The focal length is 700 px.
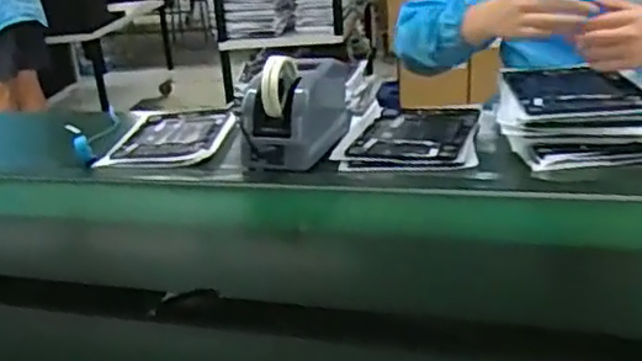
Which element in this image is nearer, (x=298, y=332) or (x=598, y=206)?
(x=298, y=332)

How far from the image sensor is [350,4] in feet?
9.046

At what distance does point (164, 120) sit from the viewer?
132.6 centimetres

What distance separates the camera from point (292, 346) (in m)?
0.819

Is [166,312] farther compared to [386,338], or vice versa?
[386,338]

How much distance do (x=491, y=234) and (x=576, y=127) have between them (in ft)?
0.643

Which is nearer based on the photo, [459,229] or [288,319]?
[288,319]

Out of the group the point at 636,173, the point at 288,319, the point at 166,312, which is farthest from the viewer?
the point at 636,173

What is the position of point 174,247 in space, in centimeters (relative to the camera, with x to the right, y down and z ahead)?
(-26.8, 12.1, 125.6)

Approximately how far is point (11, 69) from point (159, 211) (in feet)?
5.242

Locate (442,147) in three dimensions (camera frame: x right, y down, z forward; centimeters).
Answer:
(17.7, -4.7, 109.2)

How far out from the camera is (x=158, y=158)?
3.732 feet

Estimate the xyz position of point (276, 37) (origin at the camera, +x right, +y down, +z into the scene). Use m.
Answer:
(-0.176, -0.539, 2.720)

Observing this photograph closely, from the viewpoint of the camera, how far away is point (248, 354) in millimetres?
802

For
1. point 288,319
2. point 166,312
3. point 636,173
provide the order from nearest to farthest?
point 166,312, point 288,319, point 636,173

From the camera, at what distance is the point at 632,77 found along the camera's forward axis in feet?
3.853

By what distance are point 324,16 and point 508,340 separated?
2.028 metres

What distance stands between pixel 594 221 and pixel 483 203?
6.38 inches

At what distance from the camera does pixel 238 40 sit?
276.3 cm

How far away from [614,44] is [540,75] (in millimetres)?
160

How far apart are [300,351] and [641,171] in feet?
1.786

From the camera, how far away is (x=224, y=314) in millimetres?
775

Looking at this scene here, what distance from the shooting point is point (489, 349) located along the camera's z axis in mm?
885
